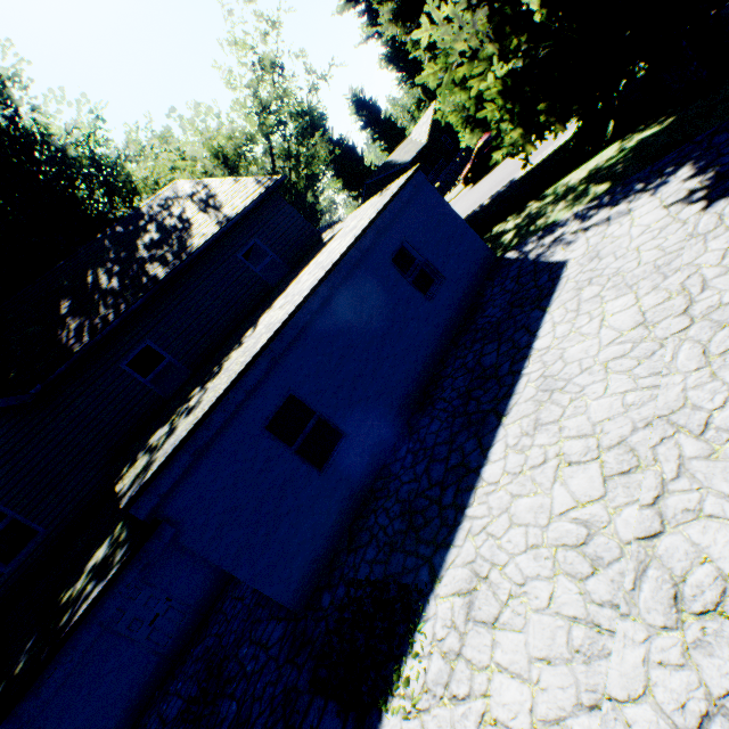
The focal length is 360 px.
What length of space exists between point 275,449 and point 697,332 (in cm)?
629

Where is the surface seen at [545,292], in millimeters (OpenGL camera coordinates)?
(3587, 1437, -7242)

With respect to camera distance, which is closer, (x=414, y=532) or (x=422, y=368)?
(x=414, y=532)

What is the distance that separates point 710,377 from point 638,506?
150 centimetres

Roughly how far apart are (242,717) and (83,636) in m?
2.74

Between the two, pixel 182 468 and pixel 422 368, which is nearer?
pixel 182 468

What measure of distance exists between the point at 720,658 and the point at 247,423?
6.19m

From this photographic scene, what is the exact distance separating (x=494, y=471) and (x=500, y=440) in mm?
524

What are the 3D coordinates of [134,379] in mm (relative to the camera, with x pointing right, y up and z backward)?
(-6459, -433, -10258)

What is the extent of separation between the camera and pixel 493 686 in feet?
10.7

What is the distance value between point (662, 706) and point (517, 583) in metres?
1.37

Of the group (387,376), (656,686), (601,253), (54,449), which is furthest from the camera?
(54,449)

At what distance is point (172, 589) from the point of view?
9641 millimetres

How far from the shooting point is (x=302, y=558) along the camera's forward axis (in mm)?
6551

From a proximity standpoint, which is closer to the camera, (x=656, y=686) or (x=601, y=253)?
(x=656, y=686)

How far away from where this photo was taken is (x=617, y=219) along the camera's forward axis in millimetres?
6941

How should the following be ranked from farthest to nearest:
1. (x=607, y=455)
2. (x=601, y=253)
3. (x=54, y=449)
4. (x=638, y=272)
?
(x=54, y=449)
(x=601, y=253)
(x=638, y=272)
(x=607, y=455)

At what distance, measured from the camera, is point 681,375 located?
3.84m

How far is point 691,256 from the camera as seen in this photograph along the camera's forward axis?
4848 millimetres

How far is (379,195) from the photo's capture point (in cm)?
1087

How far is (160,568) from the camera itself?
9609 mm

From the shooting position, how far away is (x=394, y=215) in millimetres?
9328

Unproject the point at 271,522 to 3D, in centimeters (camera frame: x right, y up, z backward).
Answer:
(-164, -279, -645)
